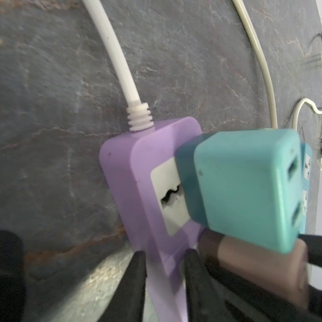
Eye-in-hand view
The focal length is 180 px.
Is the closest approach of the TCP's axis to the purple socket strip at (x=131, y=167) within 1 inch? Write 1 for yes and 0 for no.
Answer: 0
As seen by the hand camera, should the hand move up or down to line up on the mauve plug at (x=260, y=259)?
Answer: up
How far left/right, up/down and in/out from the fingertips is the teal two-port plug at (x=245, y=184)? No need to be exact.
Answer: 1 inch to the right; 2 inches up; 0 inches back
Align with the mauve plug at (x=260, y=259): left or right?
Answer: right
